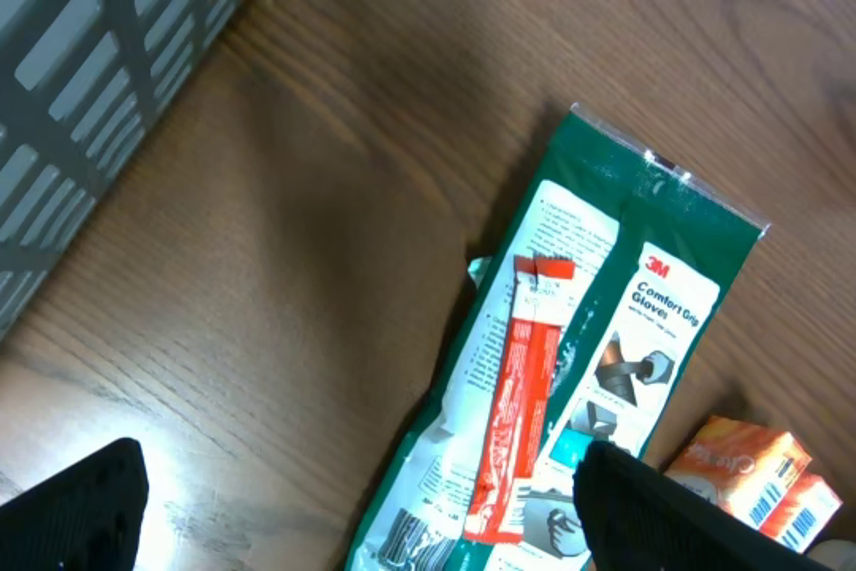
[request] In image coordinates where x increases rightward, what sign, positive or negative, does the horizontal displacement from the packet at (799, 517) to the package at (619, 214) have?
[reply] Negative.
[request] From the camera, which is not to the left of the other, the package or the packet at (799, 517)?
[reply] The packet.
